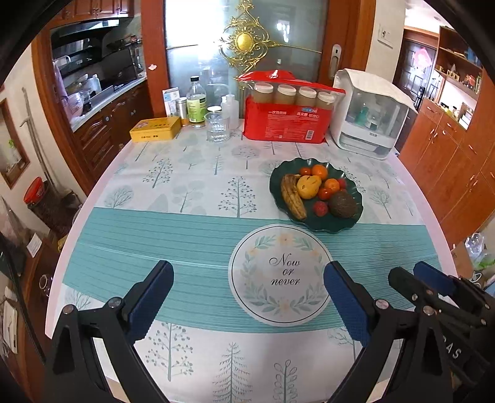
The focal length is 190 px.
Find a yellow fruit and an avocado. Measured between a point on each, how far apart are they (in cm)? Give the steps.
Yellow fruit: at (308, 185), depth ≈ 39.8 cm
Avocado: at (342, 206), depth ≈ 36.9 cm
Difference across the image ≈ 8.4 cm
Depth difference = 39.8 − 36.9 = 2.9 cm
Total distance = √(difference across the image² + depth difference²) = √(8.4² + 2.9²) = 8.9 cm
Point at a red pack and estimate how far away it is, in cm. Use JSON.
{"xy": [267, 121], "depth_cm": 52.9}
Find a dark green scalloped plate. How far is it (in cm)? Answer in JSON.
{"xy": [329, 223], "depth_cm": 38.8}
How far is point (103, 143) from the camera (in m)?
1.169
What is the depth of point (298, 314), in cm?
27.8
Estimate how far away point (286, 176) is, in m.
0.436
